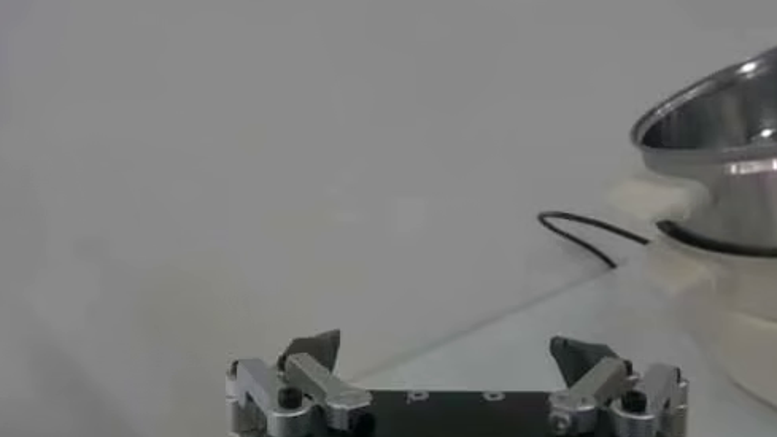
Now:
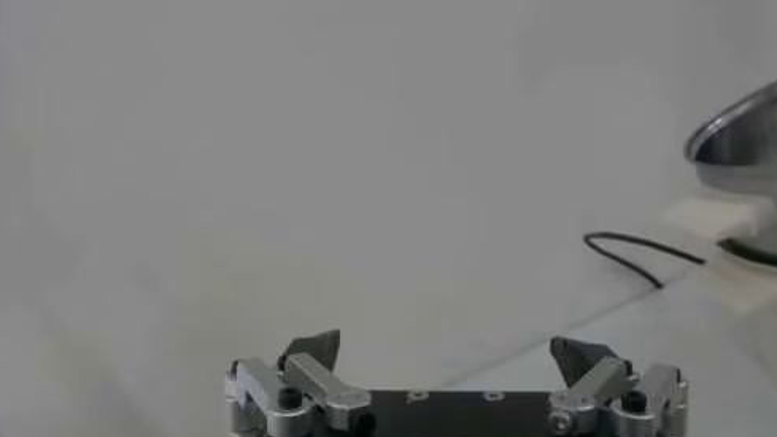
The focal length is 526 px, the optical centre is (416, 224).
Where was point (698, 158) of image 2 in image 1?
[643, 141]
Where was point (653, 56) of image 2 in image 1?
[611, 38]
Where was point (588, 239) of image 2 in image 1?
[542, 218]
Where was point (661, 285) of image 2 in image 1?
[615, 265]
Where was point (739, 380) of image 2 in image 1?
[676, 359]
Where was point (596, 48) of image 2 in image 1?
[554, 27]
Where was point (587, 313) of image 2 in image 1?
[538, 292]
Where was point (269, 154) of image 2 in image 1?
[217, 126]
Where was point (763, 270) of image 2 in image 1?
[697, 254]
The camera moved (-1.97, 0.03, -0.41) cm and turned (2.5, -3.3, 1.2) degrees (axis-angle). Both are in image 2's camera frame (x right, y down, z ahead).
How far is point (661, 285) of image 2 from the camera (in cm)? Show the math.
Same point in image 1: (615, 265)
Lens distortion: small
Without the rotation = (615, 265) rotated by (-2.5, 3.3, -1.2) degrees = (652, 285)
Disparity in x = 652 - 661 = -9 px, too small to triangulate
Depth ≈ 70.3 cm
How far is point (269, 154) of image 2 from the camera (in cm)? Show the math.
Same point in image 1: (217, 126)
Lens distortion: small
Without the rotation = (217, 126) rotated by (-2.5, 3.3, -1.2) degrees = (250, 155)
Disparity in x = 250 - 269 = -19 px
Pixels from centre = 250 - 416 = -166 px
Depth = (focal length * move right - pixels from centre * move ahead) / disparity = (526 * (-1.97) - (-166) * (-0.41)) / (-19) = (-1036.22 - 68.06) / (-19) = -1104.28 / (-19) = 58.1 cm
